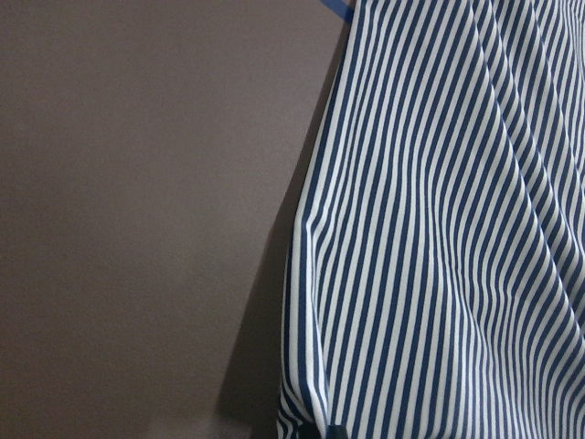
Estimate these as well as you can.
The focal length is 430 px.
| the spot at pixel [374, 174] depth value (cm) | 21 |
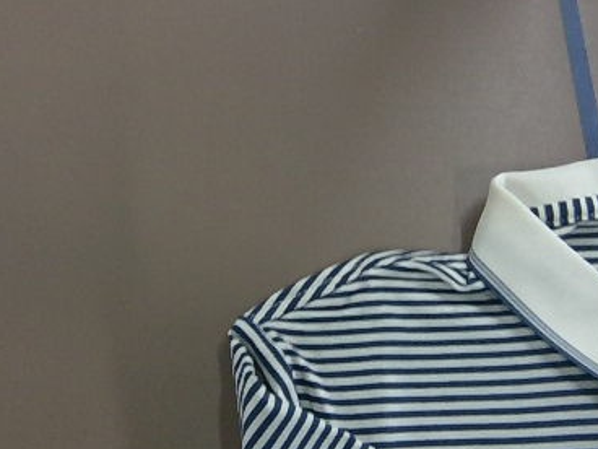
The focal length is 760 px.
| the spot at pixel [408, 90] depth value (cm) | 39 |
